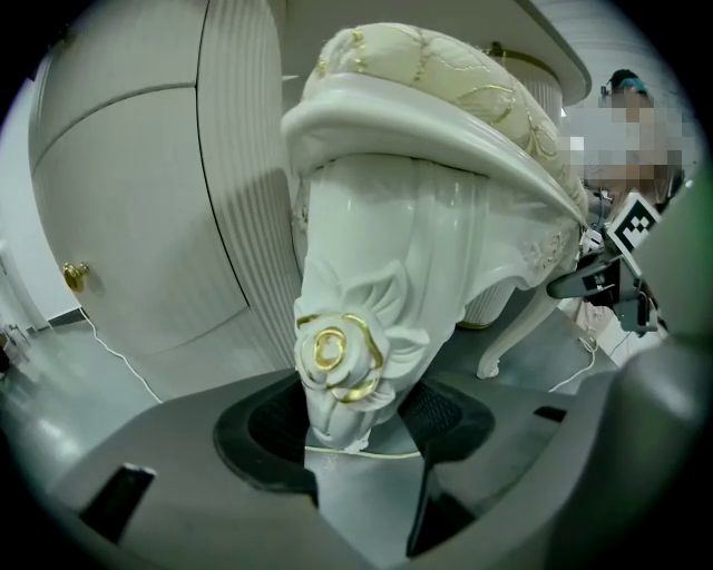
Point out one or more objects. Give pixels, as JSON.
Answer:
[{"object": "stool leg", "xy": [369, 277]}]

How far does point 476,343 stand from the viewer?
449 millimetres

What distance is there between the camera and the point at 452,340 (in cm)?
46.9
